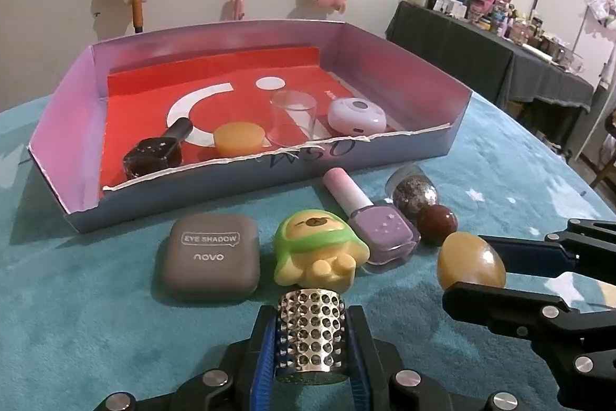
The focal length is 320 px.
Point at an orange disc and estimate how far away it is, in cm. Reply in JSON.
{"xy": [237, 139], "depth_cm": 21.5}
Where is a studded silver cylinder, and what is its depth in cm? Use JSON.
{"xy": [310, 344], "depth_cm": 10.1}
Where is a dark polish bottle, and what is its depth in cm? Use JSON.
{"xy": [155, 154], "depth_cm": 18.7}
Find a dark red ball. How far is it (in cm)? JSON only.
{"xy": [438, 224], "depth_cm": 18.5}
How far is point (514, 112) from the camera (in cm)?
156.7
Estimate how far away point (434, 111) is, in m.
0.277
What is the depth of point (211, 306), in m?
0.151
